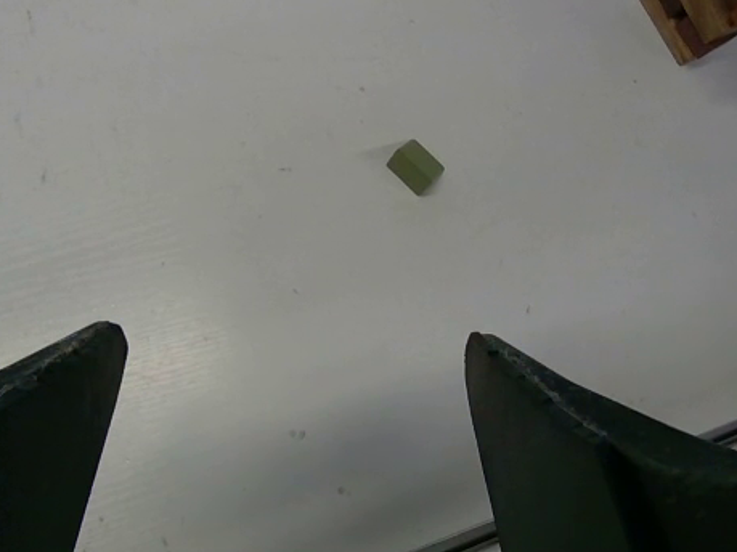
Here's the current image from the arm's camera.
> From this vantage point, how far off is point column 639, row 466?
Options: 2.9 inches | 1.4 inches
2.9 inches
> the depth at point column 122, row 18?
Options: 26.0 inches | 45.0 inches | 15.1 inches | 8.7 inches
15.1 inches
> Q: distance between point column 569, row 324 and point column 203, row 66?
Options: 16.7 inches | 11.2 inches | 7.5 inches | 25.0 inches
11.2 inches
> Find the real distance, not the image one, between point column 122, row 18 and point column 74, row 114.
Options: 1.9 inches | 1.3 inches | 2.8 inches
2.8 inches
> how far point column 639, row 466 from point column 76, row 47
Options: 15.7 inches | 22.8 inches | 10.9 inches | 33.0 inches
15.7 inches
